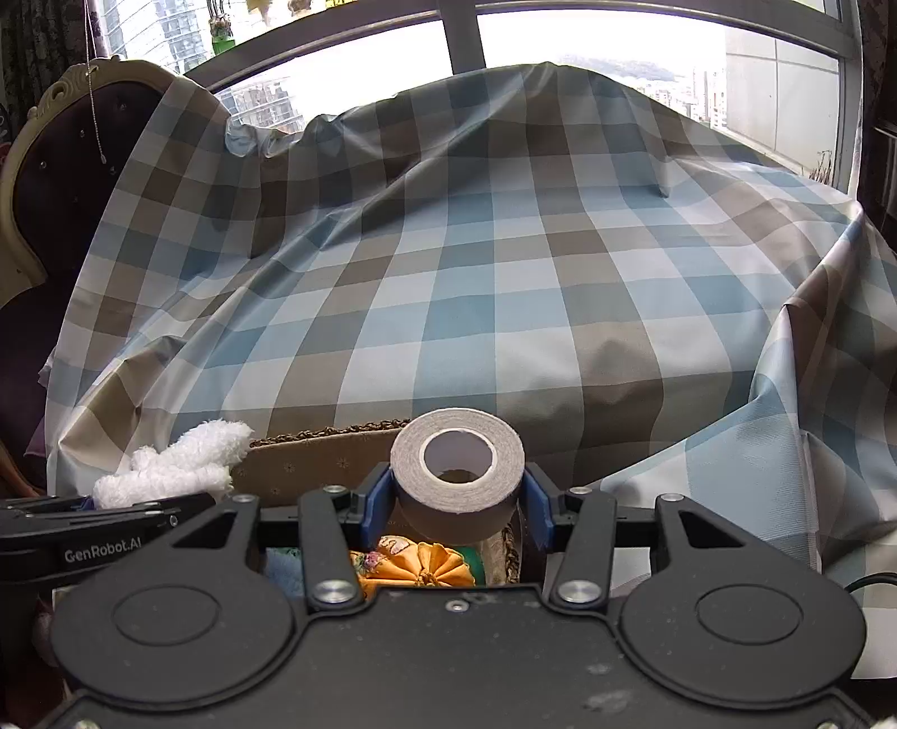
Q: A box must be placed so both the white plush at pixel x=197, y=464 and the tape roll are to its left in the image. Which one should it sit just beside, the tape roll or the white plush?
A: The tape roll.
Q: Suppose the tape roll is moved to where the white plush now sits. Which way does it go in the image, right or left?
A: Left.
